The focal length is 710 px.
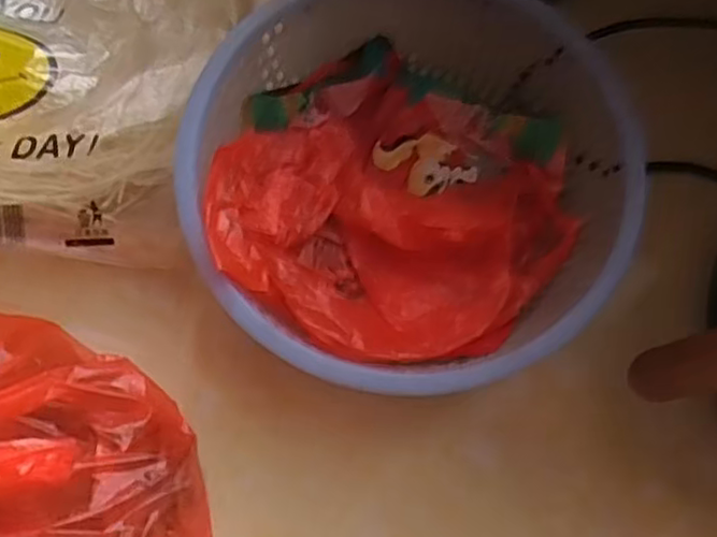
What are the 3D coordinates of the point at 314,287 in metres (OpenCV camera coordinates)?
(-0.027, 0.011, 0.431)

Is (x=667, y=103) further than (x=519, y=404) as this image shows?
Yes

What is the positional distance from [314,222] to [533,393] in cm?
19.1

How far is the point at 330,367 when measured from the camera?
43.2 centimetres

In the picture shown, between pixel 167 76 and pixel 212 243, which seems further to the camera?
pixel 167 76

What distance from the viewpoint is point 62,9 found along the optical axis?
0.522 meters

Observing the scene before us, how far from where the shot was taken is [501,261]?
48.6 cm

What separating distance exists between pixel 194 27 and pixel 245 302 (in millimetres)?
217

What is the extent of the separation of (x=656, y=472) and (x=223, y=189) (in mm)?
340

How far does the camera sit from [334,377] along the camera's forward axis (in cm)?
43.3

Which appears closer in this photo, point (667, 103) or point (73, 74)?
point (73, 74)

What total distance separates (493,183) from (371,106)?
107 millimetres

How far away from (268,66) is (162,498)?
0.367 m

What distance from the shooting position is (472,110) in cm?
51.9

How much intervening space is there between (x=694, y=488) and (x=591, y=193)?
0.206 m

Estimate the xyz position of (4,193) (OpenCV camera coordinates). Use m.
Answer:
(-0.230, -0.049, 0.462)

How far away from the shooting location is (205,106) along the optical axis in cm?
44.8

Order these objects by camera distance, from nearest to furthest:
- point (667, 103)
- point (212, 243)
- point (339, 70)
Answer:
point (212, 243) → point (339, 70) → point (667, 103)

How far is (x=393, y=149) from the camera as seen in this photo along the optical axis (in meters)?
0.531

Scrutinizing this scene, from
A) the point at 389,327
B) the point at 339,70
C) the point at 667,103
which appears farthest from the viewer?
the point at 667,103

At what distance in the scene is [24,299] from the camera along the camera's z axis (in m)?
0.524

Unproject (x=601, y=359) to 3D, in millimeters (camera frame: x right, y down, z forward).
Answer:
(167, 62, 489)

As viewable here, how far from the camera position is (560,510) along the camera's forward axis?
47.6 cm
